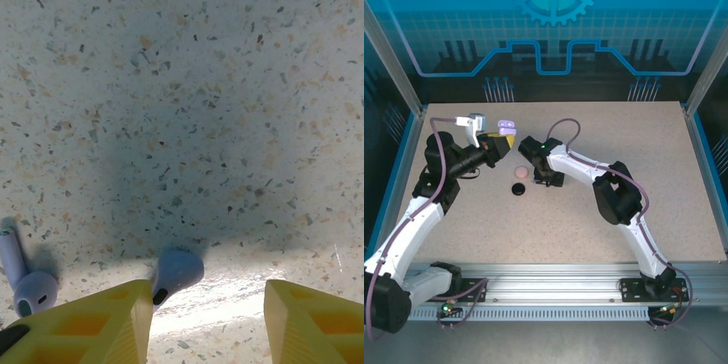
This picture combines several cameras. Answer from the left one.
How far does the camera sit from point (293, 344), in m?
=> 0.064 metres.
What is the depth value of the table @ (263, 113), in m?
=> 0.098 metres.
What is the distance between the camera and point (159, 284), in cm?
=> 9.9 centimetres.
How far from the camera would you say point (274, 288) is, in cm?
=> 8.0 centimetres.
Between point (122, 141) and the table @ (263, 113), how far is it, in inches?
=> 1.9 inches.
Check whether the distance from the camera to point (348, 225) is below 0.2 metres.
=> Yes.
